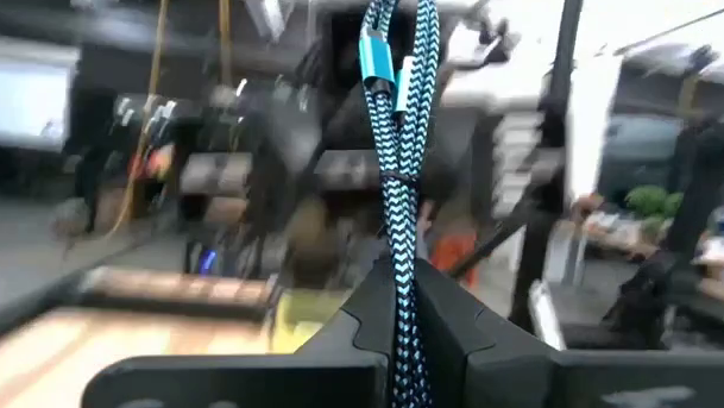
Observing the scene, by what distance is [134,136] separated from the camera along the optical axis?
3.890 meters

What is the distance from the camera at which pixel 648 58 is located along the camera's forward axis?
411.0cm

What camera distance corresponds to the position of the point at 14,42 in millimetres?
3879

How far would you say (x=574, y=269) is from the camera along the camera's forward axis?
3.796 metres

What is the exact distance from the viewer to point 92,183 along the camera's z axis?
380.1 centimetres

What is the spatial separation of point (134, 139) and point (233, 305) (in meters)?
3.974

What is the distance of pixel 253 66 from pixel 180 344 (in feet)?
13.723

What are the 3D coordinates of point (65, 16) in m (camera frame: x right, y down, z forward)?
(-3.030, -1.922, 3.948)

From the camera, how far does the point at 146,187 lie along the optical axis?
3.923 m

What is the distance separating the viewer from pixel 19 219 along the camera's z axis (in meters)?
3.785

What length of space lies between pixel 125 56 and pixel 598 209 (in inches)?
194.41

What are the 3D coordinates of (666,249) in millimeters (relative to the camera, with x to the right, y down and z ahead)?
(527, 78, 656)

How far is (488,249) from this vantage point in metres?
0.598

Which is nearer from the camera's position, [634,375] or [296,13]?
[634,375]

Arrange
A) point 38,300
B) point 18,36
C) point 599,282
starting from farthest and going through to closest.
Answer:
point 18,36 → point 599,282 → point 38,300

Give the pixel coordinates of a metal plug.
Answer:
(378, 64)

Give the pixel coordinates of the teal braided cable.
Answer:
(397, 168)

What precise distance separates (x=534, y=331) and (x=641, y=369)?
2.147ft
